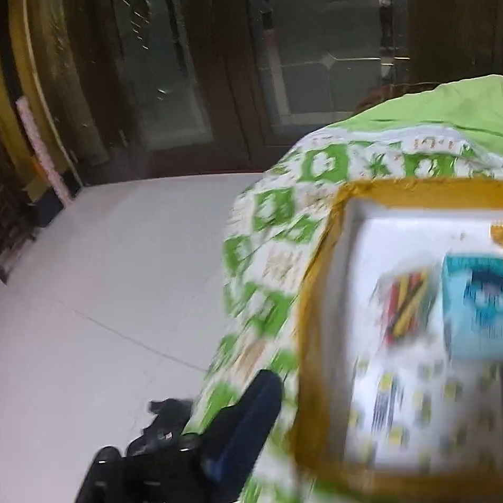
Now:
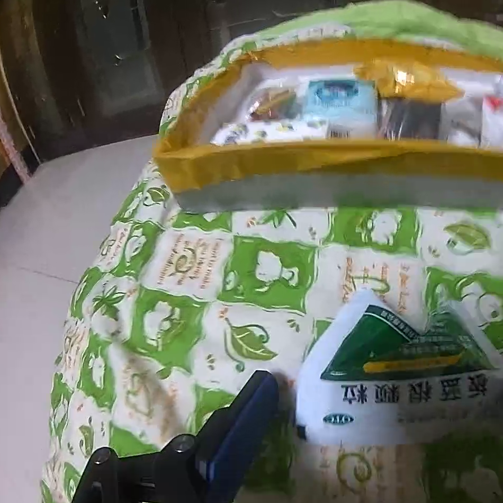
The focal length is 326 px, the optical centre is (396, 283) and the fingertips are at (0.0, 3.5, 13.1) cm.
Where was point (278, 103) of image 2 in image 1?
[417, 306]
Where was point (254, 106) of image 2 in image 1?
[385, 306]
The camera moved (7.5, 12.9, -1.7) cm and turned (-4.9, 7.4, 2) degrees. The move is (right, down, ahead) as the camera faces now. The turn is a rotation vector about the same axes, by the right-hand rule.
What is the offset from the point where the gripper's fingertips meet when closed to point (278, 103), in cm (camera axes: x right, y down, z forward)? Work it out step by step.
Match in image 1: (417, 306)
Lens distortion: too large to triangulate
Estimated depth ~ 20.0 cm
Right of the camera ~ -8.6 cm
Down from the camera ~ -13.1 cm
From the fingertips = (right, down, depth) - fingertips = (-8.6, -13.1, 20.0) - (0.0, 3.5, 13.1) = (-8.6, -16.6, 6.9) cm
If I closed now, would that point be between the fingertips? no
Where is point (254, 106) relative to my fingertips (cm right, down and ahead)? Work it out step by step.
Match in image 1: (385, 306)
Lens distortion: too large to triangulate
Estimated depth ~ 19.6 cm
Right of the camera ~ -10.3 cm
Down from the camera ~ -13.0 cm
From the fingertips = (right, down, depth) - fingertips = (-10.3, -13.0, 19.6) - (0.0, 3.5, 13.1) = (-10.3, -16.5, 6.5) cm
If I closed now, would that point be between the fingertips? no
